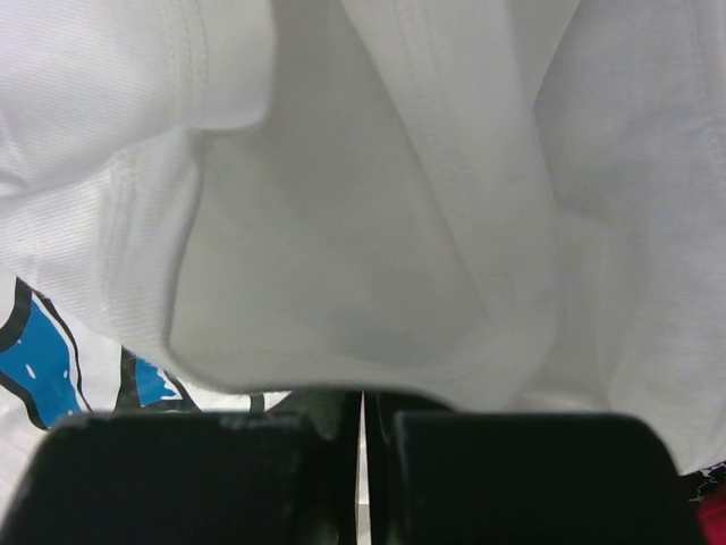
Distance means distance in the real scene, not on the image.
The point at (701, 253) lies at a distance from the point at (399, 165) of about 3.3 in.
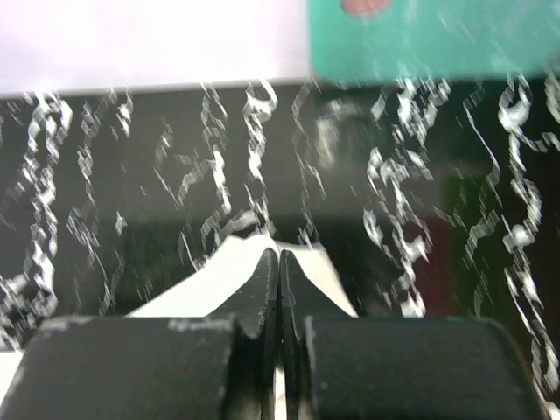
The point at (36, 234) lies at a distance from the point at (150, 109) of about 6.3 in.
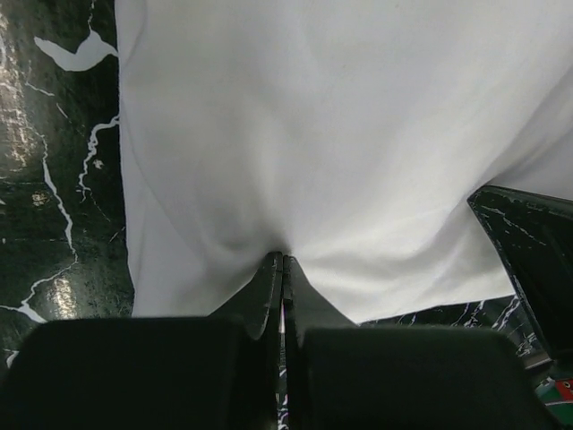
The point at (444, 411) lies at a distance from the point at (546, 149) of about 7.4 in.
